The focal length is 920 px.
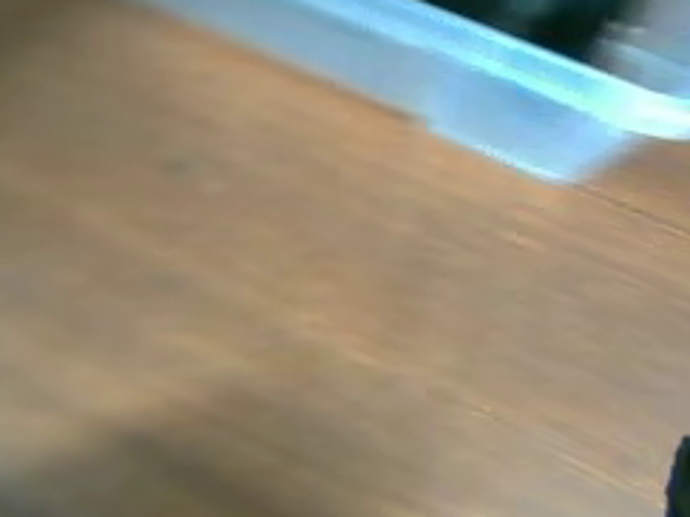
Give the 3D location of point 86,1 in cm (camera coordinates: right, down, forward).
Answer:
(-12.9, -13.0, 44.4)

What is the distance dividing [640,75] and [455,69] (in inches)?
4.36

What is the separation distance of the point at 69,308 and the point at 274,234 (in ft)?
0.328

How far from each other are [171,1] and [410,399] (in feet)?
0.687

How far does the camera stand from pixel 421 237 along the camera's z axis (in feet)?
1.388

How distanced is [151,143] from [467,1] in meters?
0.160

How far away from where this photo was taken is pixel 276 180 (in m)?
0.427

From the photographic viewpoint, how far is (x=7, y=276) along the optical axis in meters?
0.417

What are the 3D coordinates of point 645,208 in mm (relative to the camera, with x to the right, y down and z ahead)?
(124, -22, 427)

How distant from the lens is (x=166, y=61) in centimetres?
43.8

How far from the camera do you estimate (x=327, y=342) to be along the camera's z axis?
414 mm

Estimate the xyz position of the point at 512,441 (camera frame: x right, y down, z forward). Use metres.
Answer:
(0.065, 0.074, 0.407)

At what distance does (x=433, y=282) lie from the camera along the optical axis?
16.50 inches

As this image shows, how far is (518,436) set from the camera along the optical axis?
40.8 centimetres

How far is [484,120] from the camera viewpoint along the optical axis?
0.389m

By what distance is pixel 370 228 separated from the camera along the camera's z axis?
0.423 metres

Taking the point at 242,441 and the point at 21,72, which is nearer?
the point at 242,441

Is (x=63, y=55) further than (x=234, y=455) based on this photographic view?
Yes

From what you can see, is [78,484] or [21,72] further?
[21,72]

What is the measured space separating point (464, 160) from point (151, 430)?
0.601ft

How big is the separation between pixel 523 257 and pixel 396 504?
0.118 meters
